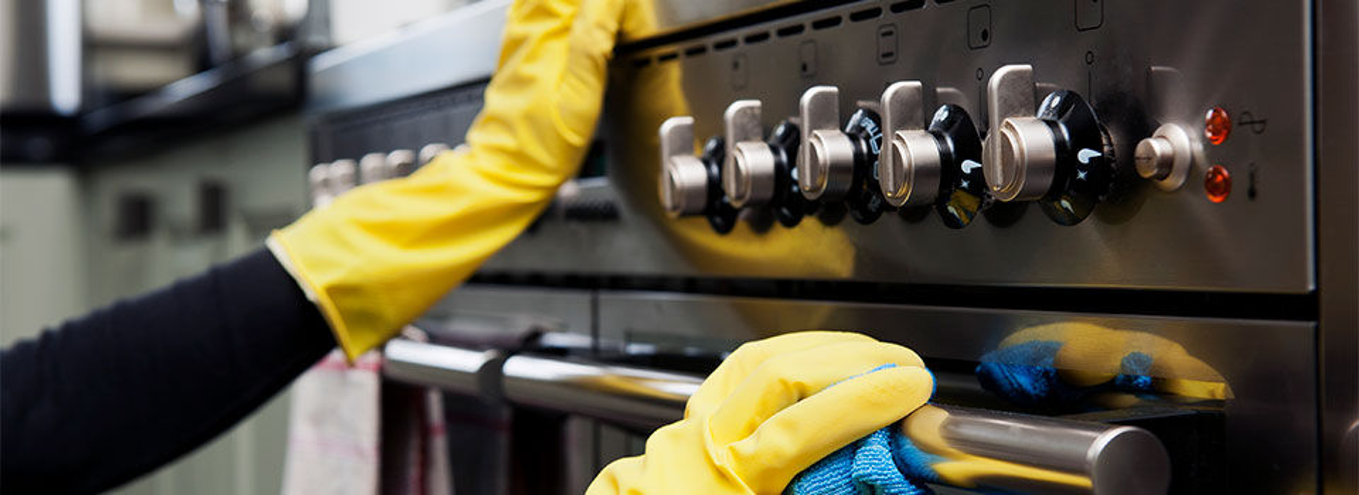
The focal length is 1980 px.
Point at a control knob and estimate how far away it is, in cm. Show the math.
Pixel: (1045, 147)
Endpoints: (993, 75), (1090, 211)
Apparent size = sqrt((1090 - 993)^2 + (211 - 75)^2) = 167 px
Real size: about 6.5 cm
Distance = focal length * real size / apparent size = 1980 * 6.5 / 167 = 77.1 cm
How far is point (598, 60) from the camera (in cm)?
108.8
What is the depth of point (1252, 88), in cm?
72.6
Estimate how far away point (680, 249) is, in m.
1.066
